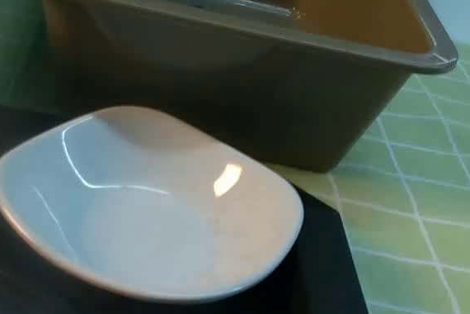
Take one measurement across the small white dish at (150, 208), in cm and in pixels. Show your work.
Real size ≈ 12.6 cm
Edges: (20, 144), (271, 270)
Apparent size = √((271 − 20)² + (270 − 144)²) = 281 px
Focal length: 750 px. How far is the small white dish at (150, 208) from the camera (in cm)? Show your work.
Depth = focal length × real size / apparent size = 750 × 12.6 / 281 = 33.6 cm
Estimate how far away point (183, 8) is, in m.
0.350
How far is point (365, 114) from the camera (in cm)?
39.1
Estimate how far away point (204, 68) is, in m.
0.375
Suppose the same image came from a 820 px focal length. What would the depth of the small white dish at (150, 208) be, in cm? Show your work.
Depth = focal length × real size / apparent size = 820 × 12.6 / 281 = 36.8 cm
